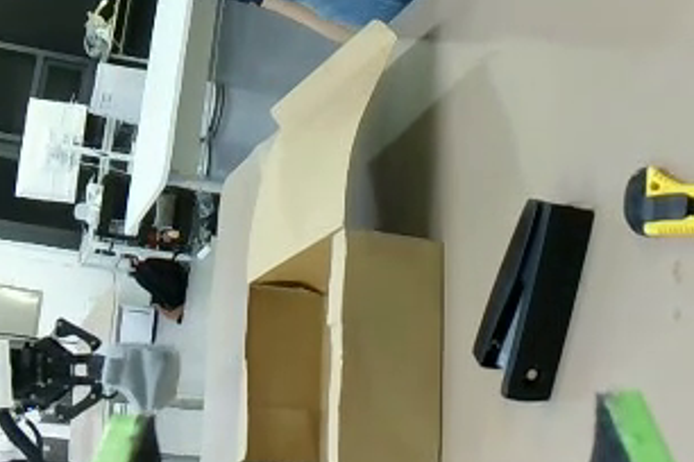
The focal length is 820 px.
* **the black stapler long side:** 4.7 inches.
* **true width of the black stapler:** 2.0 inches.
* **proximity winner the black stapler vs the box near (345,300):** The black stapler.
